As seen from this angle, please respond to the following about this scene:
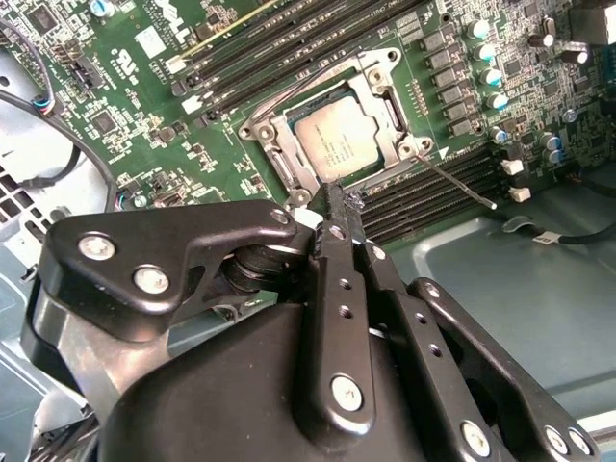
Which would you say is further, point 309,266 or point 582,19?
point 582,19

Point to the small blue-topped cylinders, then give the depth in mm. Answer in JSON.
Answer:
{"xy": [484, 52], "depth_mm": 200}

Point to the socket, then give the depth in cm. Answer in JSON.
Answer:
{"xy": [261, 133], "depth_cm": 22.4}

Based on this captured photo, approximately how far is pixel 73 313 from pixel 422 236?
229 mm

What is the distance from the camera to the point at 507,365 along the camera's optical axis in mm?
95

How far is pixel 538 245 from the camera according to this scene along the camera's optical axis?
21.7 centimetres

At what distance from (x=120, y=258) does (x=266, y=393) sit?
1.46 inches

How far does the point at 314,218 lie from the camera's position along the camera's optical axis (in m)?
0.14

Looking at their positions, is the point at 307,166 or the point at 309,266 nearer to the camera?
the point at 309,266

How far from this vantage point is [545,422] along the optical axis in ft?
0.26

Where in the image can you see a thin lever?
(461,184)

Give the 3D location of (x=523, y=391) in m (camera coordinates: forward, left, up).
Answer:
(0.087, -0.050, -0.037)

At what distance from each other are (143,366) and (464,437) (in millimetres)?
57

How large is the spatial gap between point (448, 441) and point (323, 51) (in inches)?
7.70

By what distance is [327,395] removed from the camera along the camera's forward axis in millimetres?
63

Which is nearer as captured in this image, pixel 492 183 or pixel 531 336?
pixel 531 336

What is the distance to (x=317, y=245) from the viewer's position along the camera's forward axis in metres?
0.11

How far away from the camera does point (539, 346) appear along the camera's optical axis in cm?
17.0

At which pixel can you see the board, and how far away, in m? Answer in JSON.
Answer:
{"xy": [145, 107], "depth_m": 0.225}

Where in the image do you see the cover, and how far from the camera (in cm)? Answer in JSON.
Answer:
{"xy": [337, 140], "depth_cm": 22.4}

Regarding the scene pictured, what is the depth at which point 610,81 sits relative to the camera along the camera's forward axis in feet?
0.69

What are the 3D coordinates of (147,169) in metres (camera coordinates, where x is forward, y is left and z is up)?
(0.244, 0.102, 0.038)
